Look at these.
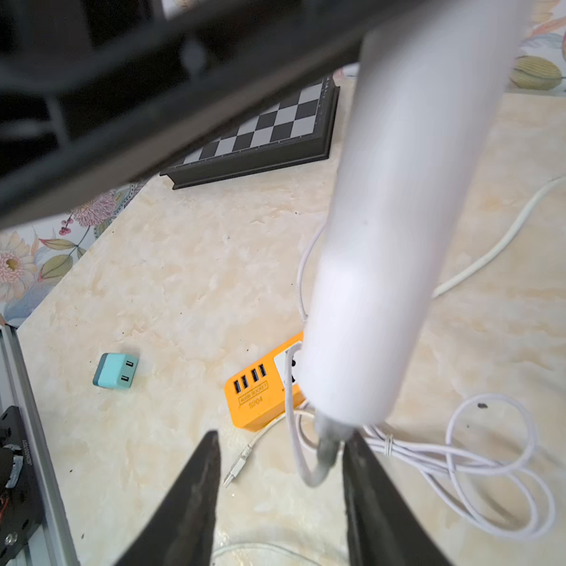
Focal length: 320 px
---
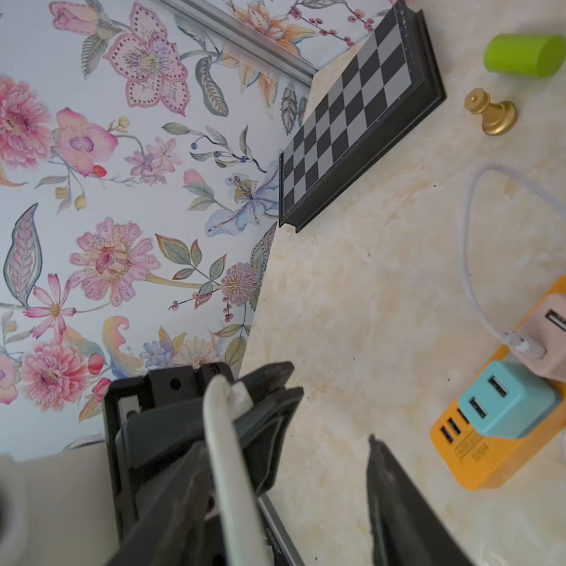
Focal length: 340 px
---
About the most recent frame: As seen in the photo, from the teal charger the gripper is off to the left.
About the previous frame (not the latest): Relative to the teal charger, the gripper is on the right.
